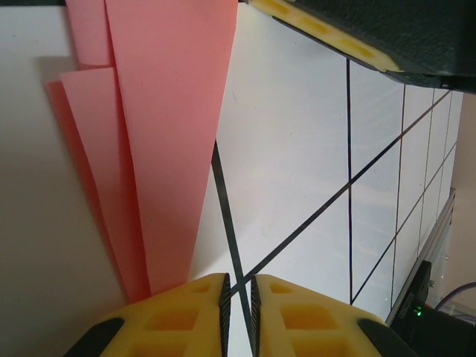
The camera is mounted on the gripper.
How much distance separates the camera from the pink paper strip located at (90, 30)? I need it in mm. Roughly 63 mm.
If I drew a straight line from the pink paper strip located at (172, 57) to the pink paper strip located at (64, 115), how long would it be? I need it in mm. Roughly 31 mm in a straight line.
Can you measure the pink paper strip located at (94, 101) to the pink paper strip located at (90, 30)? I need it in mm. I get 15 mm.
